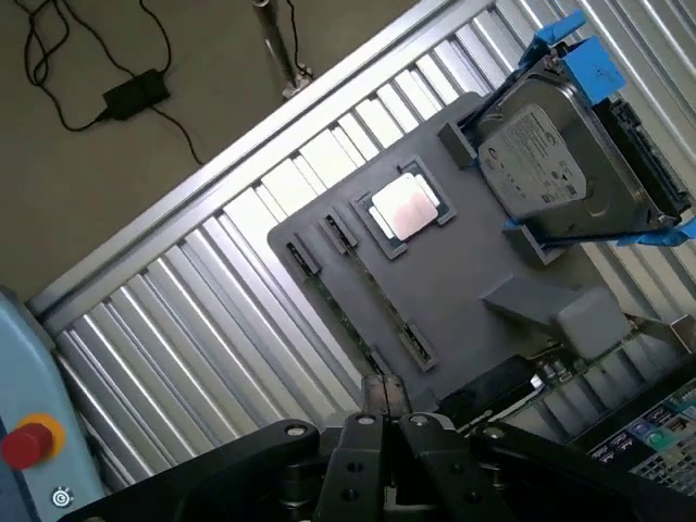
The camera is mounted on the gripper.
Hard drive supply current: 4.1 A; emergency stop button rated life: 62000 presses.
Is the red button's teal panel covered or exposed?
Exposed
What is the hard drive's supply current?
The hard drive's supply current is 4.1 A.
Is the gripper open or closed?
Closed
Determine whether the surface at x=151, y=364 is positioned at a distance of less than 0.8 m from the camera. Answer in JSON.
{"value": true}
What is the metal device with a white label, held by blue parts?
A hard disk drive
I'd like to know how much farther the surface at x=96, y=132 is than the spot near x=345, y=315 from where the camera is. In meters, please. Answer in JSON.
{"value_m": 0.853}
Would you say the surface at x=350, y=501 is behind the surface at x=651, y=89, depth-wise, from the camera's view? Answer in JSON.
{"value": false}
